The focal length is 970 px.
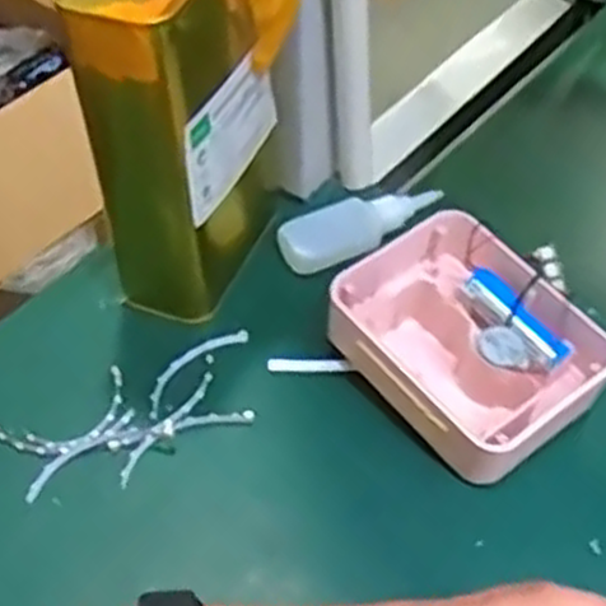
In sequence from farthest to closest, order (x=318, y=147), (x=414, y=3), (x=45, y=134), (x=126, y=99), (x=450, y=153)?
(x=414, y=3) → (x=45, y=134) → (x=450, y=153) → (x=318, y=147) → (x=126, y=99)

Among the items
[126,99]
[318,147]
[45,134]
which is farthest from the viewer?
[45,134]

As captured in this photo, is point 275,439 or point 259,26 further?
point 275,439

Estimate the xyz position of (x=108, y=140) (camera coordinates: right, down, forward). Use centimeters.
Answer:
(-10.1, -8.4, 50.1)

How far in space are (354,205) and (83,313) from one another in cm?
17.6

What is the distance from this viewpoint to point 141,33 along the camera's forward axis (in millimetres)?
426

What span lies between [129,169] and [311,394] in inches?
6.32

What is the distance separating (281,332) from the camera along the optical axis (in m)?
0.567

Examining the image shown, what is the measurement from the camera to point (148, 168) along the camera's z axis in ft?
1.643

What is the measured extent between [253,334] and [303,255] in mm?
57

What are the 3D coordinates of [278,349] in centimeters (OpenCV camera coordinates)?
(-1.4, 2.7, 56.1)

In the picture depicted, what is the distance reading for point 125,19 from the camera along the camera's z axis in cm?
42.5

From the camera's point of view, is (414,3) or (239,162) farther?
(414,3)

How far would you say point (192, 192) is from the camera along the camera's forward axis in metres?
0.492

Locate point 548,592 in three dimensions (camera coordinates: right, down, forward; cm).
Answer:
(9.3, 11.0, 37.2)

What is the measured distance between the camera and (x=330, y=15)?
53.9 centimetres

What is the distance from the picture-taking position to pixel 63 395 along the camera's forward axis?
53.0cm

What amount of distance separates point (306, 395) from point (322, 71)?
0.189 meters

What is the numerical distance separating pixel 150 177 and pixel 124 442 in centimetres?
13.9

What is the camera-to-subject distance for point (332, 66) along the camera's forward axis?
565 mm

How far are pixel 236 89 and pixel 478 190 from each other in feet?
1.230

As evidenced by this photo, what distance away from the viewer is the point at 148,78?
440mm
